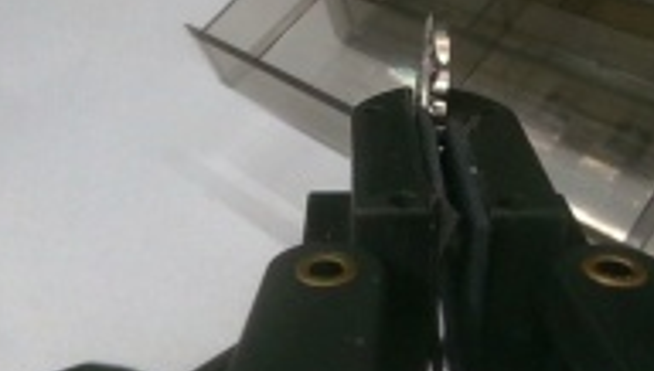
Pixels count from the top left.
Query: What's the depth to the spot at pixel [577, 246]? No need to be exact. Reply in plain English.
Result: It's roughly 8cm from the lens.
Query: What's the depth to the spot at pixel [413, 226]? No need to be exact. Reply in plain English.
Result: It's roughly 8cm from the lens.
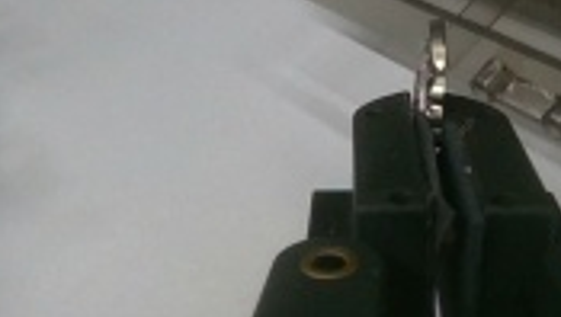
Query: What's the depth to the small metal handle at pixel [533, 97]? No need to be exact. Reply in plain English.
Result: It's roughly 20cm from the lens.
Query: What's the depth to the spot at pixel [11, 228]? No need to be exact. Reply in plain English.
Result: It's roughly 30cm from the lens.
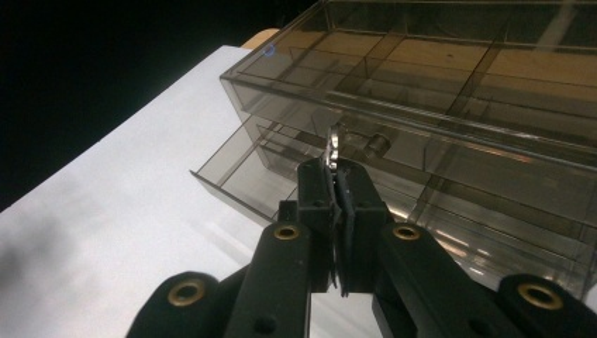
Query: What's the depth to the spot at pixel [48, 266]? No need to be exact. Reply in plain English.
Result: It's roughly 30cm from the lens.
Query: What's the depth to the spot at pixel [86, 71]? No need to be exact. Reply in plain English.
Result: It's roughly 45cm from the lens.
